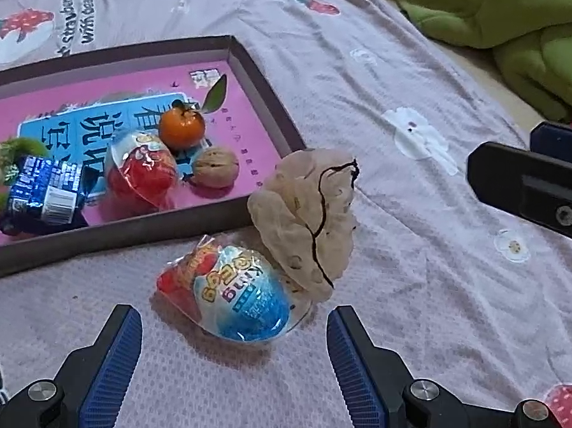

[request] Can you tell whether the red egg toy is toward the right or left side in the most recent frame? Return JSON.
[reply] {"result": "left"}
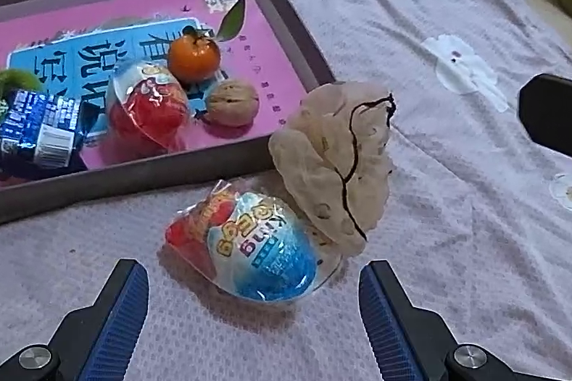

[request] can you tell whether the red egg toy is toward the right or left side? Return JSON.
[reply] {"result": "left"}
